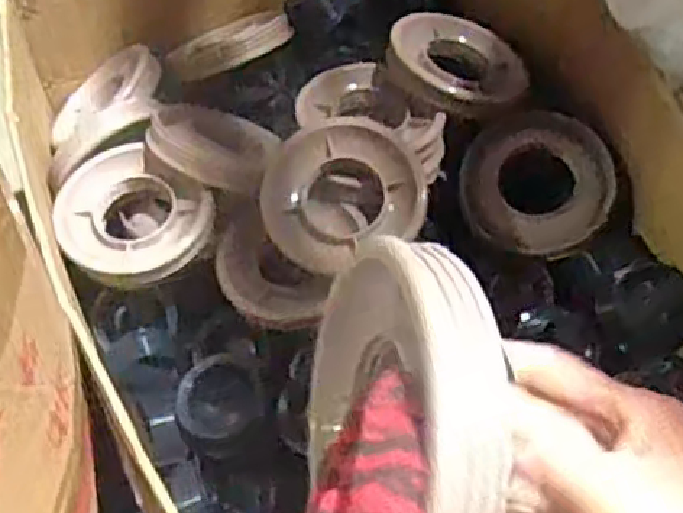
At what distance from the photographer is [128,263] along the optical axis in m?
0.688

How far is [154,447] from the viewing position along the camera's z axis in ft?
2.175

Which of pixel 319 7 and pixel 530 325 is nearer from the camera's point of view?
pixel 530 325

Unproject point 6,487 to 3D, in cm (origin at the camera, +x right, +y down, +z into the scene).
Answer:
(-16.2, 11.2, 42.3)

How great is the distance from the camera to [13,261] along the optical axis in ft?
1.315

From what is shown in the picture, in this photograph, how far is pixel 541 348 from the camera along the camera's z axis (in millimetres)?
321

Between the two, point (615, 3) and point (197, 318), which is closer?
point (615, 3)

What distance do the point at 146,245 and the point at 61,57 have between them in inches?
9.54

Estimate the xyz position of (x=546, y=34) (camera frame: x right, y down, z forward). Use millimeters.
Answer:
(182, -198, 785)

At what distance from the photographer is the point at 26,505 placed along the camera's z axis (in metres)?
0.450

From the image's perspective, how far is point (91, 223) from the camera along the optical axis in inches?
27.46

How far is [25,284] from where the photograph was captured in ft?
1.386

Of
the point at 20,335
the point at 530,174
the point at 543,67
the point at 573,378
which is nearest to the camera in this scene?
the point at 573,378

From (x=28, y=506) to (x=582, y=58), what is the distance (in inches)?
22.41

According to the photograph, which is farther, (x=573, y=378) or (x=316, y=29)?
(x=316, y=29)

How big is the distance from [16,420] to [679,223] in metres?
0.494

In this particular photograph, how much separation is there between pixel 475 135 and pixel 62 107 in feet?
1.335

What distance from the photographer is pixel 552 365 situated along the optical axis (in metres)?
0.315

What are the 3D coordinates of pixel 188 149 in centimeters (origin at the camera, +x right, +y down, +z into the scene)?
(-12.5, -8.7, 71.6)

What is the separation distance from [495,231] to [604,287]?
97mm

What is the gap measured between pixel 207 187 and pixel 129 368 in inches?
6.29

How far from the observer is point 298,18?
0.869 meters

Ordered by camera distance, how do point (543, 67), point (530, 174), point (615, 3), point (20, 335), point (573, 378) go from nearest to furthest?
point (573, 378)
point (20, 335)
point (615, 3)
point (530, 174)
point (543, 67)
